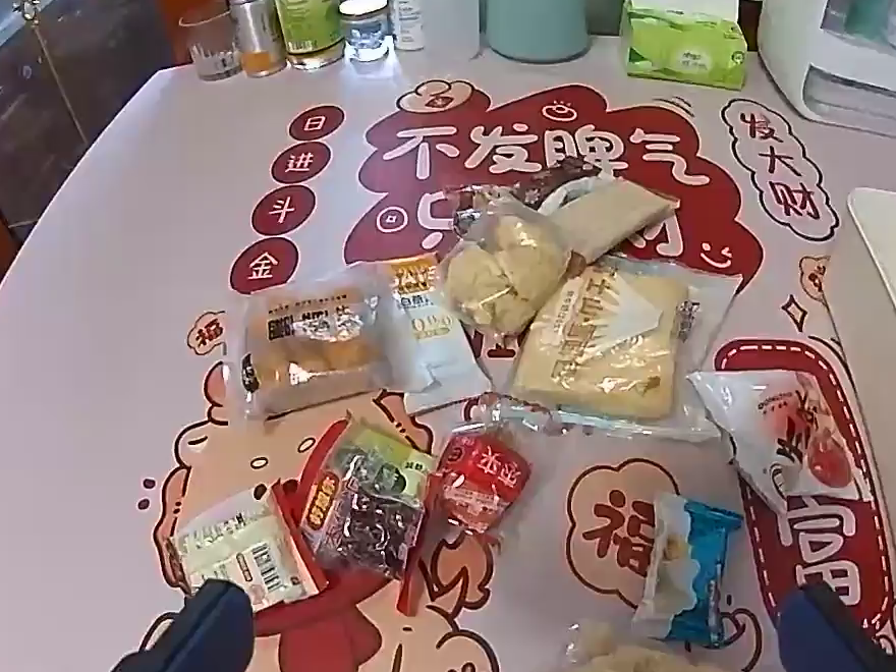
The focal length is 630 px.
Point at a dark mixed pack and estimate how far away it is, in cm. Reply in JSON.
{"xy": [367, 505], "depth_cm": 31.3}
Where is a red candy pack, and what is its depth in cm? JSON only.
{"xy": [484, 480], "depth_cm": 32.3}
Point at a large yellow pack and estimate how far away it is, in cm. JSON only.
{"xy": [606, 342], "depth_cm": 36.5}
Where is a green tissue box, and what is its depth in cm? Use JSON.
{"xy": [687, 47], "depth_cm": 55.2}
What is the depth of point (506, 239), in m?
0.385
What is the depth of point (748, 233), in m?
0.466
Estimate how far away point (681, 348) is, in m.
0.402
